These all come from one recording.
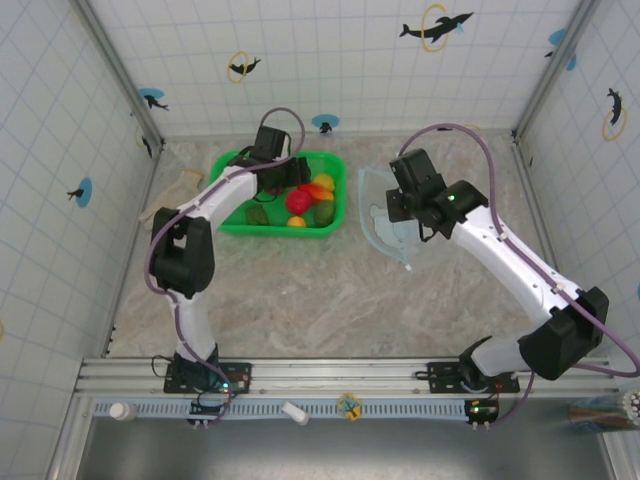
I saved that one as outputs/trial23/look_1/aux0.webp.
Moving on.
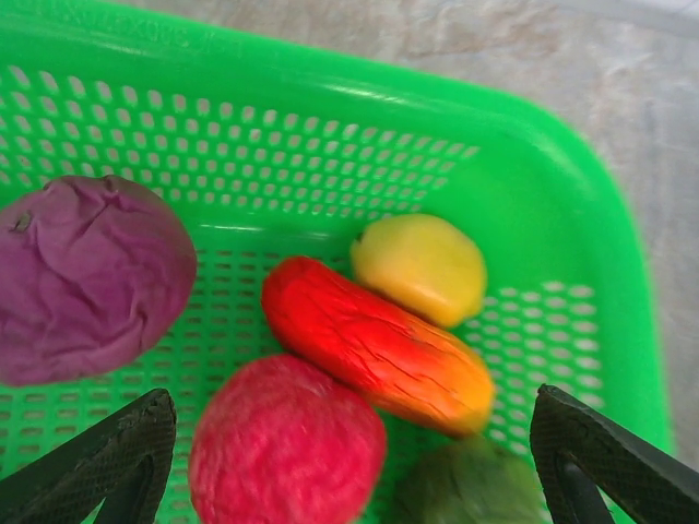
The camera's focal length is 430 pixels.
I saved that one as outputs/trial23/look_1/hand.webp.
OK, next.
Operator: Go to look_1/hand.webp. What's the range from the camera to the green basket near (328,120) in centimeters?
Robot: About 14.7cm.
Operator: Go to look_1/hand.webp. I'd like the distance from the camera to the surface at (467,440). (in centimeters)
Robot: About 18.3cm.
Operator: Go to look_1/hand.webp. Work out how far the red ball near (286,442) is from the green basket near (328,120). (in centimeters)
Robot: About 10.8cm.
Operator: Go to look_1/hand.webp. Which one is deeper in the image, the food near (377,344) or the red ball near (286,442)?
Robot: The food.
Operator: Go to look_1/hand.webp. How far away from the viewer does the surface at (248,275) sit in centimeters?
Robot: About 21.0cm.
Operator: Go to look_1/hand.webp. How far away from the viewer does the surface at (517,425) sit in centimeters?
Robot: About 19.7cm.
